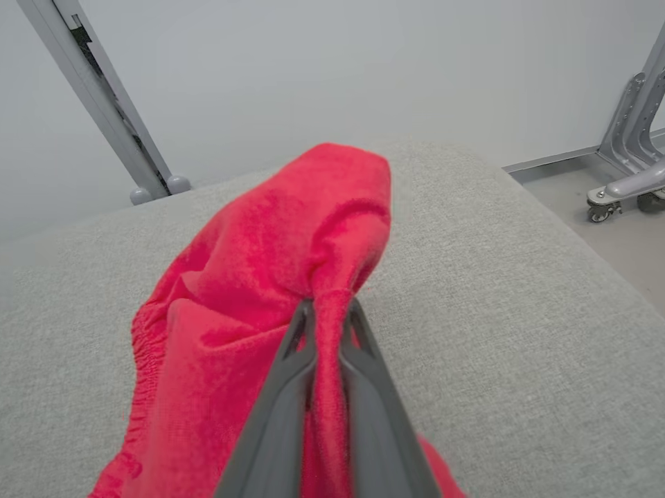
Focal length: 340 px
At what distance from the camera does the point at (571, 123) appear? Answer: approx. 80.7 centimeters
Is the camera closer to the point at (485, 137) than to the point at (307, 102)? True or false? Answer: false
Distance of the point at (626, 54) from the lens? Answer: approx. 70.3 centimeters
Need depth of the point at (639, 59) from the camera. Answer: approx. 71.6 centimeters
what is distance of the point at (114, 133) to the camera Answer: approx. 56.1 centimeters
